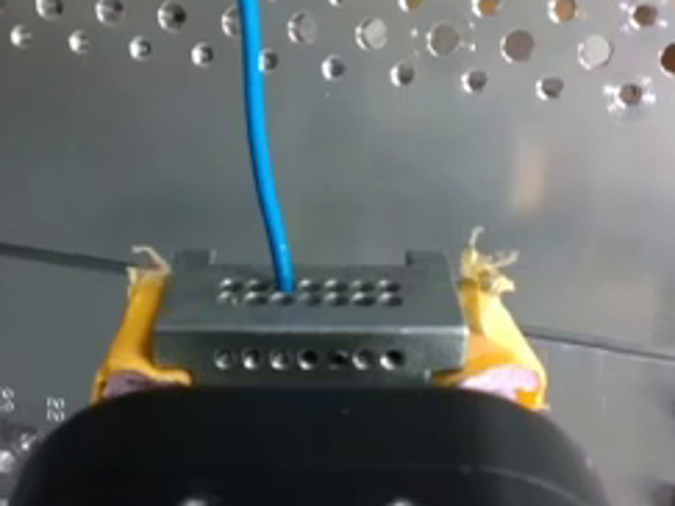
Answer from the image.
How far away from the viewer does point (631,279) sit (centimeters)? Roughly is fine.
around 24 centimeters

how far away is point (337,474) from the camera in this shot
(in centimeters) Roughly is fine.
around 8 centimeters

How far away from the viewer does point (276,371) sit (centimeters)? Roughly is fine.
around 12 centimeters

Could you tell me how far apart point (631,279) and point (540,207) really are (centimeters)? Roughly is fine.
around 3 centimeters

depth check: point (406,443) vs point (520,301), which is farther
point (520,301)

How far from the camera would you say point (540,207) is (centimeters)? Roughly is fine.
around 24 centimeters

